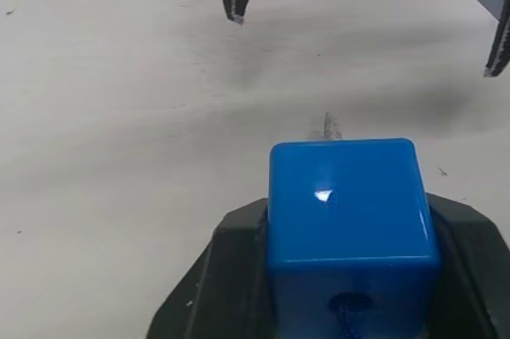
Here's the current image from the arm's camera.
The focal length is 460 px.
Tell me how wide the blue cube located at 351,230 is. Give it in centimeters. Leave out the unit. 2.7
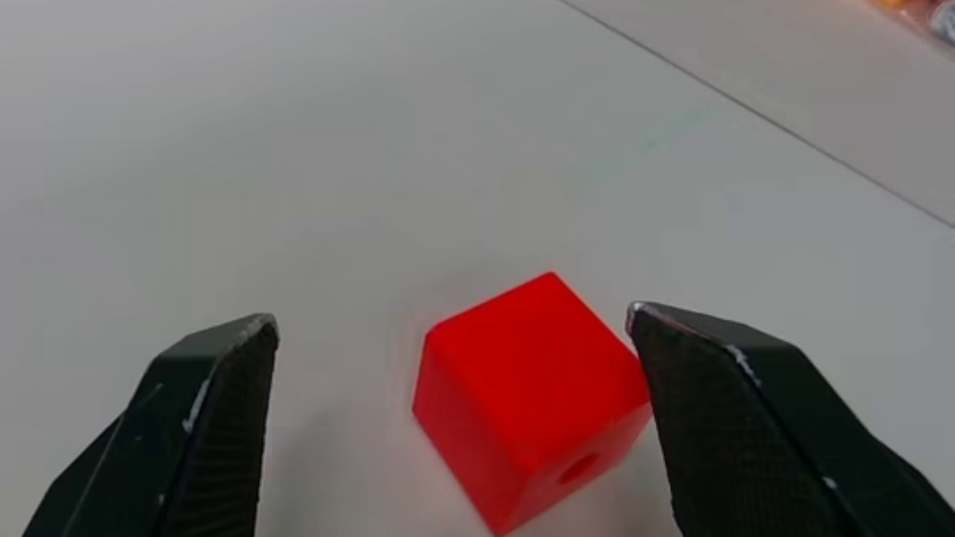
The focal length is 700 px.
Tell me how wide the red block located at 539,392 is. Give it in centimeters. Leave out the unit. 3.6
